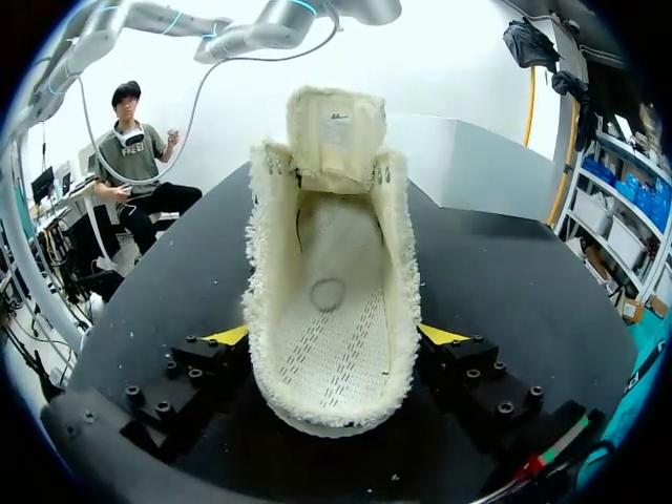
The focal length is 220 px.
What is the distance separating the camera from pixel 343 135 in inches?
6.10

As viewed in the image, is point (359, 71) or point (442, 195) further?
point (359, 71)

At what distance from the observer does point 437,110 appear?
1222mm

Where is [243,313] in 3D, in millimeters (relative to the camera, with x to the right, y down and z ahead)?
(-64, 43, 136)

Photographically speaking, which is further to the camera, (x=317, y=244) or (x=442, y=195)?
(x=442, y=195)

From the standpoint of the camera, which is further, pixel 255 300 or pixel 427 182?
pixel 427 182

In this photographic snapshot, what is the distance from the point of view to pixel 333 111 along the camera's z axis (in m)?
0.148

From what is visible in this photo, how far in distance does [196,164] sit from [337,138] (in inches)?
69.79

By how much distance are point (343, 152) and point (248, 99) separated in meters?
1.525

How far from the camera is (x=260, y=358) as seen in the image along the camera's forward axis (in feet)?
0.224

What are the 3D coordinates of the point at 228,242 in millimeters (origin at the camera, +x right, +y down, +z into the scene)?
(-111, -8, 206)

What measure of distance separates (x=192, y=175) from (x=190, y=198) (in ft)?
1.655

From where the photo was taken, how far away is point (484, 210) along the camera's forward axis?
32.3cm

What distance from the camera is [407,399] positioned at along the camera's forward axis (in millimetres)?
95

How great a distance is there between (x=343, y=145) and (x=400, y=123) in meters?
0.382

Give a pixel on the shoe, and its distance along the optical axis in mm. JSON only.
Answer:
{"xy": [330, 282], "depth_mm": 151}

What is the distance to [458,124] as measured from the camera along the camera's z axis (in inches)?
9.45

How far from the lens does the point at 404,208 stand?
10.3 cm
